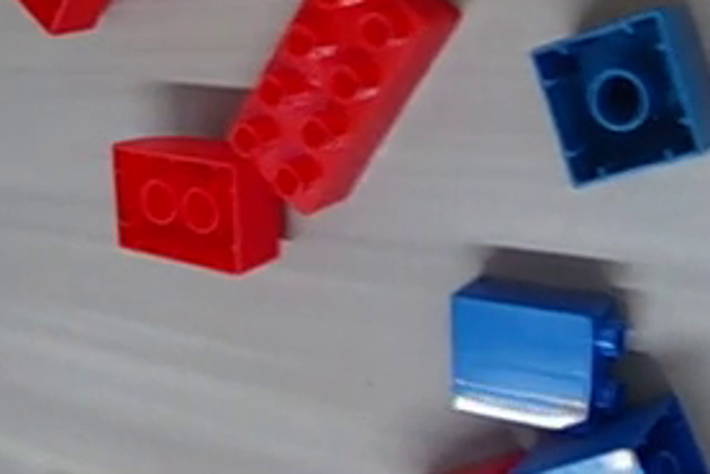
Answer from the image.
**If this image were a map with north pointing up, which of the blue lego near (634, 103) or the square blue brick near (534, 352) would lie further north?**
the blue lego

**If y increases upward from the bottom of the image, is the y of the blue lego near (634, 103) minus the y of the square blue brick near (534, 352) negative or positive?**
positive

